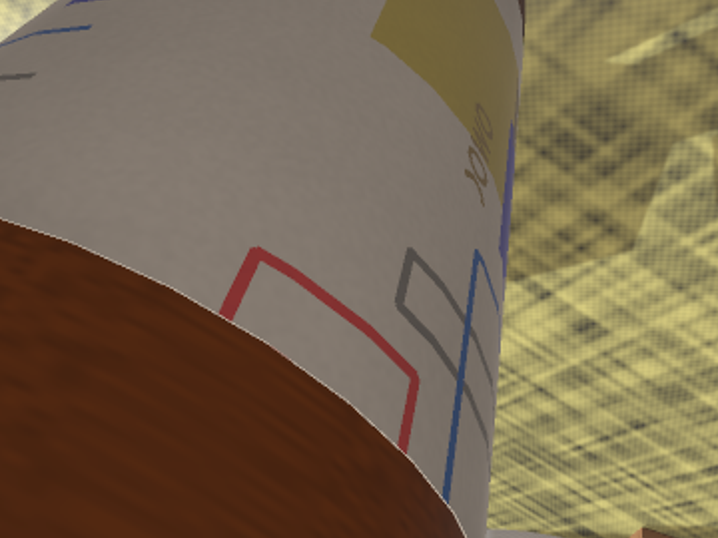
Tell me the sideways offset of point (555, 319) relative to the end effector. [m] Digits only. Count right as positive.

+0.070

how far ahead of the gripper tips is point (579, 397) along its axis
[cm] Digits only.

2.9

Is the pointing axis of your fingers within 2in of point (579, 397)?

no

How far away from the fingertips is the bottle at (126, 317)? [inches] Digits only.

4.5

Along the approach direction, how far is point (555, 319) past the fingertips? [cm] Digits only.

2.7

